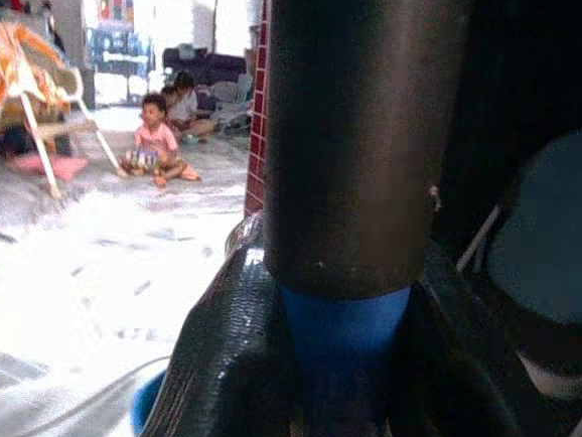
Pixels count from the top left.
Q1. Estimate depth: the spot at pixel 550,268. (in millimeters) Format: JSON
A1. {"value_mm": 915}

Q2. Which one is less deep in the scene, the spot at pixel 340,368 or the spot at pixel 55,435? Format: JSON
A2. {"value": "spot at pixel 340,368"}

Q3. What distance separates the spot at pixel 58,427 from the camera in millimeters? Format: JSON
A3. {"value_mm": 975}

